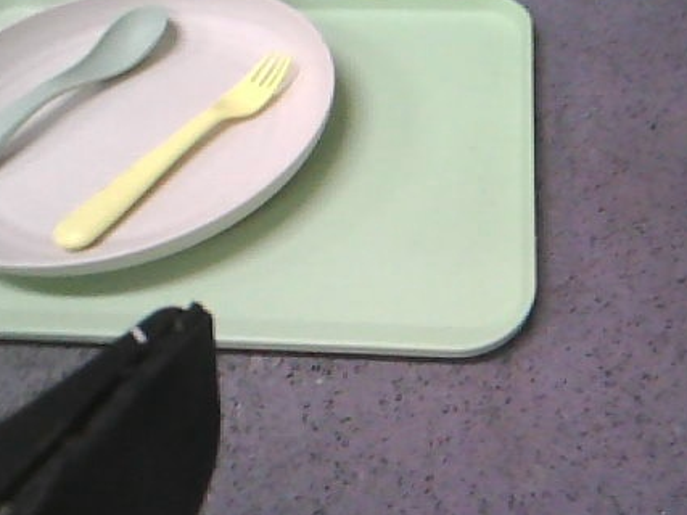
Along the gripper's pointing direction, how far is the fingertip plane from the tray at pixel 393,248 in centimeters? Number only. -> 23.3
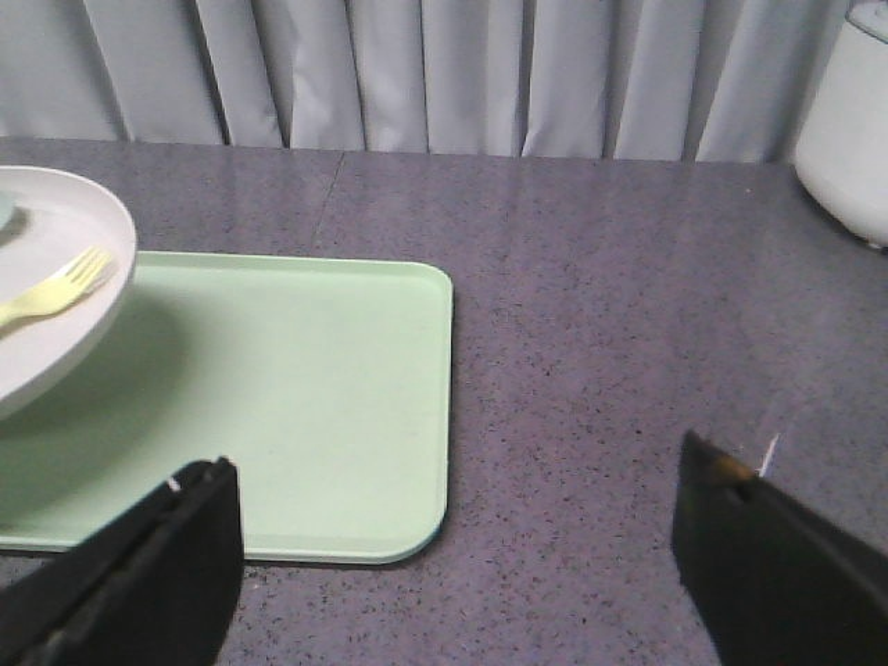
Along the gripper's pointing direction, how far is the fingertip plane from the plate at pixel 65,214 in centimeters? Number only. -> 33.3
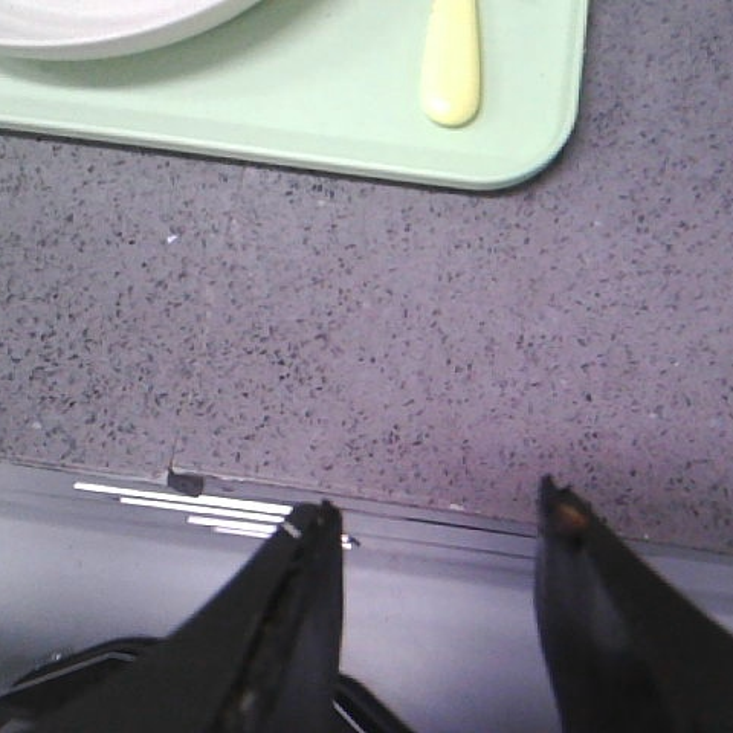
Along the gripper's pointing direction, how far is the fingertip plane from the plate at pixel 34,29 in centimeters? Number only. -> 22.9
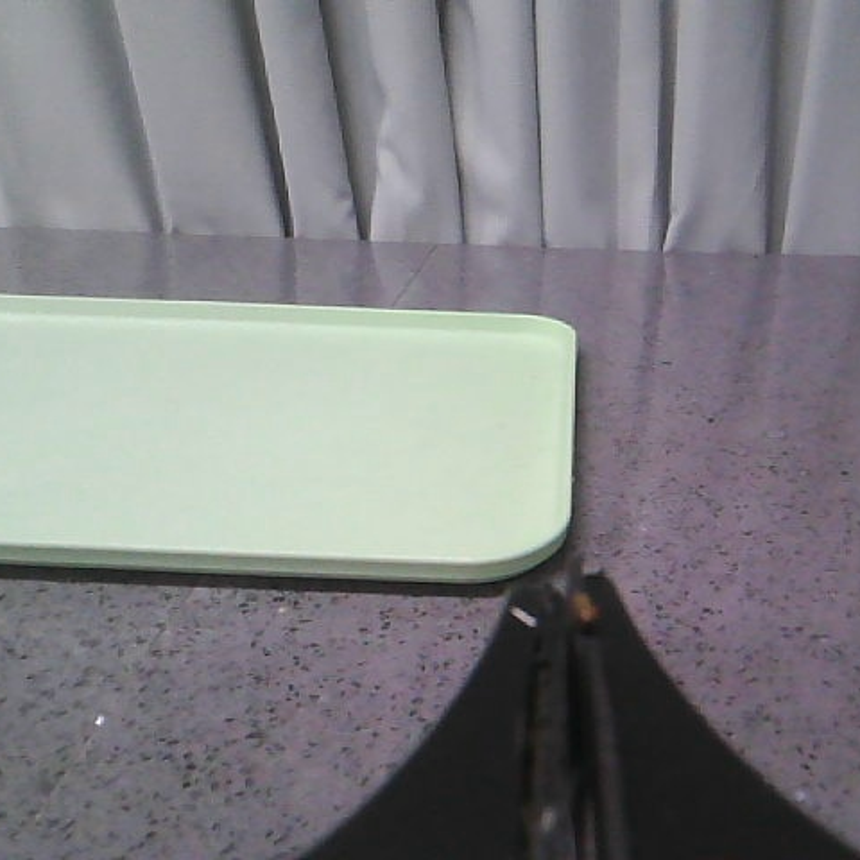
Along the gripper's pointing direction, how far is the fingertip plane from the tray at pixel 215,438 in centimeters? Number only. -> 25.2
